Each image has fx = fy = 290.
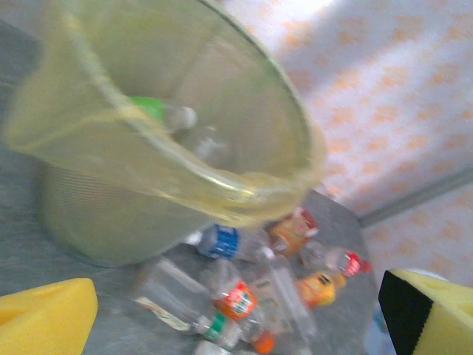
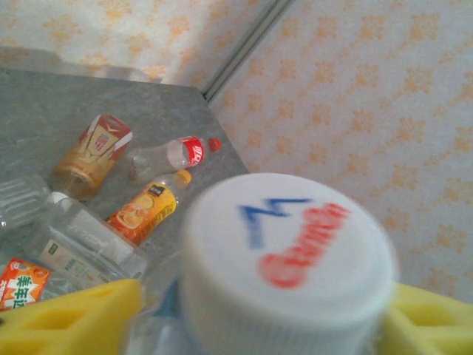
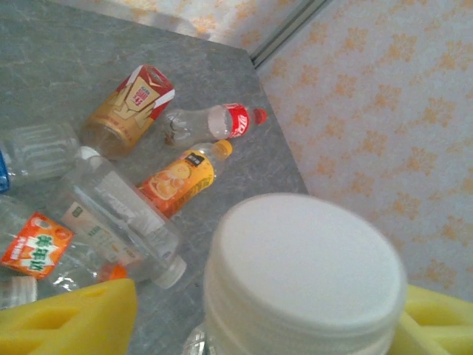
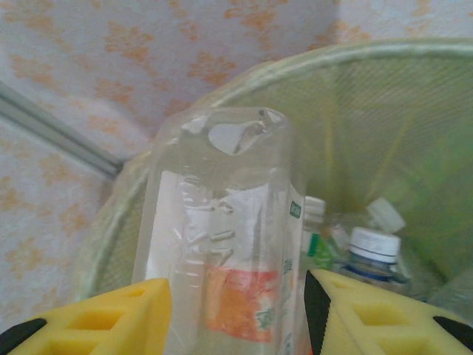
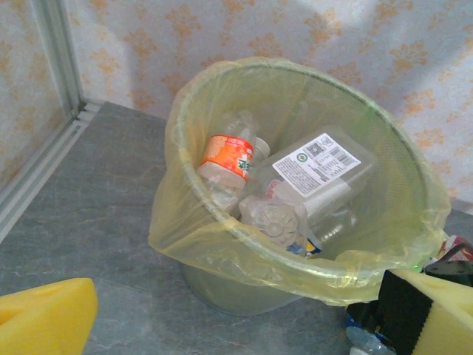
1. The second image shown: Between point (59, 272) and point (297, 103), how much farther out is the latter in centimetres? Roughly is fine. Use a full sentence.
The depth gap between point (59, 272) and the farther point (297, 103) is 37cm.
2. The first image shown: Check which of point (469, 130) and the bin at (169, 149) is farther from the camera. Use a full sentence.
Of point (469, 130) and the bin at (169, 149), the camera is farther from point (469, 130).
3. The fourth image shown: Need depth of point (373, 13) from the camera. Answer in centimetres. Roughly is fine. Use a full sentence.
Looking through the camera, point (373, 13) is about 26cm away.
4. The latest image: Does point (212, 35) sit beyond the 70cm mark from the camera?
no
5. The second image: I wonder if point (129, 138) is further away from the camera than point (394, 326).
yes
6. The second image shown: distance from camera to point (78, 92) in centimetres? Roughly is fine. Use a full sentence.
Point (78, 92) is at a depth of 56cm.
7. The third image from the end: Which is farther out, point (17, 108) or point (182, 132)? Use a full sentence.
When point (17, 108) and point (182, 132) are compared by camera distance, the farther is point (182, 132).
